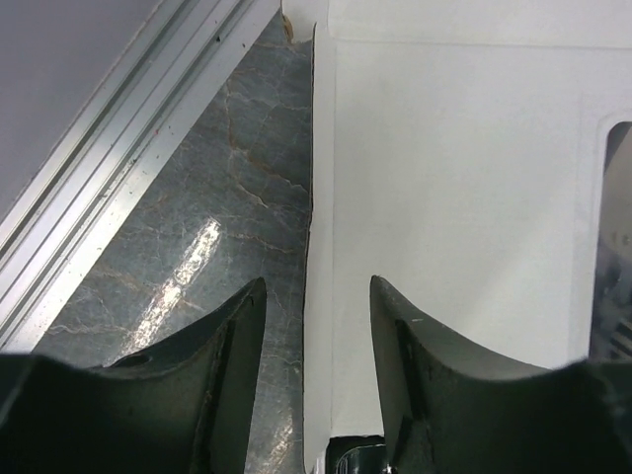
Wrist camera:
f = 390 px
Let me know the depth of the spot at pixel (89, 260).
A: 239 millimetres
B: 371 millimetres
A
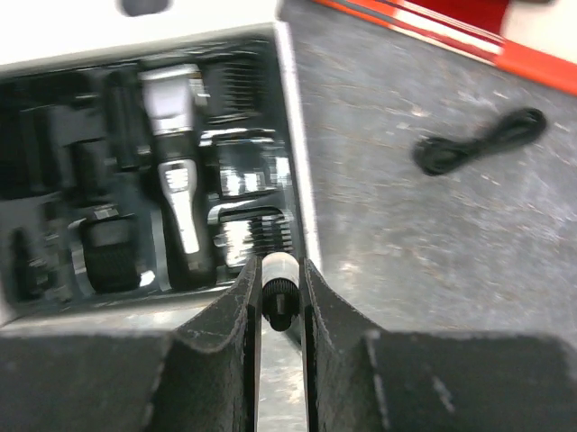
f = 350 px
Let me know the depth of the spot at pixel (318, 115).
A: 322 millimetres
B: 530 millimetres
A
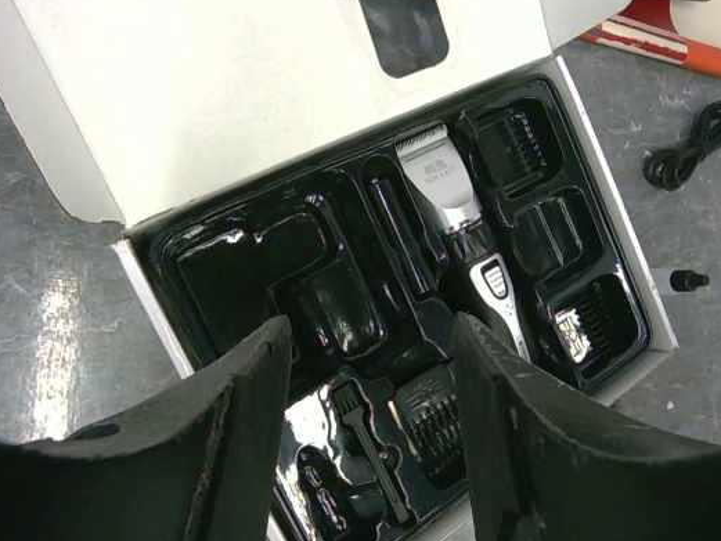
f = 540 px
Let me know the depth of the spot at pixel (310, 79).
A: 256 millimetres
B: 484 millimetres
A
